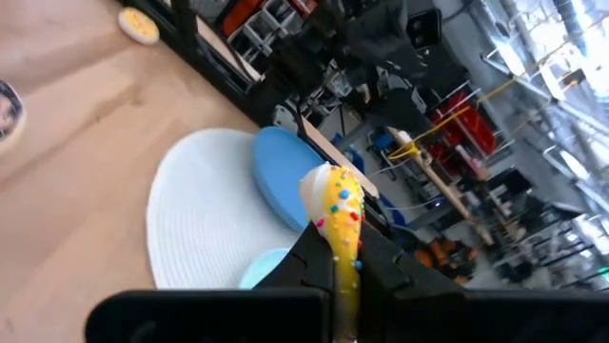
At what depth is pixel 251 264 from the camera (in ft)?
0.972

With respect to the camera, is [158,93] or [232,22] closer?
[158,93]

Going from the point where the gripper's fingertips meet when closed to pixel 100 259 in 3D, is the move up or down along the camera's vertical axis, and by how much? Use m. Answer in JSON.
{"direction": "down", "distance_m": 0.041}

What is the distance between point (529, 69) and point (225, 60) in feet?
14.952

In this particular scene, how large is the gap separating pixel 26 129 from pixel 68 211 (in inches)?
2.90

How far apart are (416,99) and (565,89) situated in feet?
15.482

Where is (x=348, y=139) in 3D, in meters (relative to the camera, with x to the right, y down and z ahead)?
(0.345, -0.274, 2.480)

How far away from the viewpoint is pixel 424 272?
65mm

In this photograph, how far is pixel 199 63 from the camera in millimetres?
454

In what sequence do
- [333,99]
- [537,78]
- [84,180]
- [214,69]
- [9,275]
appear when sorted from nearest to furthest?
[9,275]
[84,180]
[214,69]
[333,99]
[537,78]

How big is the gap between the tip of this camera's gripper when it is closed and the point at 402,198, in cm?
380.6

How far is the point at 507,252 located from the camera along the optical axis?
14.513 ft

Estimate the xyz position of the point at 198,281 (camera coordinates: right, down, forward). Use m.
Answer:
(-0.090, 0.090, 0.256)

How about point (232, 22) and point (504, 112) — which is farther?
point (504, 112)

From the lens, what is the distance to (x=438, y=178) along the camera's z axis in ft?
7.704

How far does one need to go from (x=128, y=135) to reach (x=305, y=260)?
0.942ft

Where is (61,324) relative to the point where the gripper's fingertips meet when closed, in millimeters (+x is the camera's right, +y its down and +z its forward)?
(-152, 69, 67)

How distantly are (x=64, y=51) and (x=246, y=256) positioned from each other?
267 mm

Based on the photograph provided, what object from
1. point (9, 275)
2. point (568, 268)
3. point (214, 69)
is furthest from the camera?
point (568, 268)

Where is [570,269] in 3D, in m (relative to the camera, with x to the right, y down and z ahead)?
(3.690, 1.329, 4.246)

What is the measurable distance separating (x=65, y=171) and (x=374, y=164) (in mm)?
3608

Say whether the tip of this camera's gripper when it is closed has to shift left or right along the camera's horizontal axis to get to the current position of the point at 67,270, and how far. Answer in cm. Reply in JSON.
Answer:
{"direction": "left", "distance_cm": 16.3}

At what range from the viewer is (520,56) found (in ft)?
12.535

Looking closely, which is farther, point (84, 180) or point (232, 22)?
point (232, 22)

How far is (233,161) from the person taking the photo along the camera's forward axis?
392 mm

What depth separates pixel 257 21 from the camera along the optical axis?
6.661 ft

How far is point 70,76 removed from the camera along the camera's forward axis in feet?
0.933
